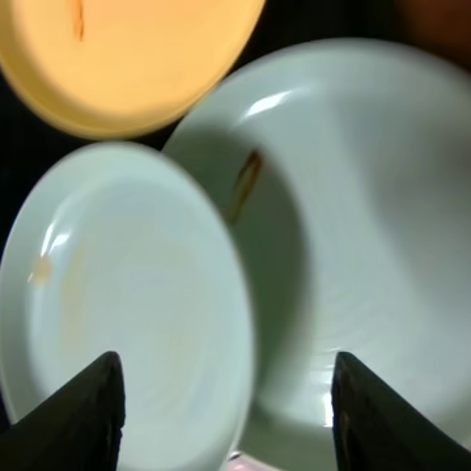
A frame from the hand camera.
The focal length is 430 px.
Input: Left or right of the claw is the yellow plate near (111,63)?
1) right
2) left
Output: 2
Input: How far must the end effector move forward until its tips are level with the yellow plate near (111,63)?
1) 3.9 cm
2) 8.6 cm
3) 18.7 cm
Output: 3
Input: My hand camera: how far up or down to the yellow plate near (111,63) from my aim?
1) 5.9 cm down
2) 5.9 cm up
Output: 2
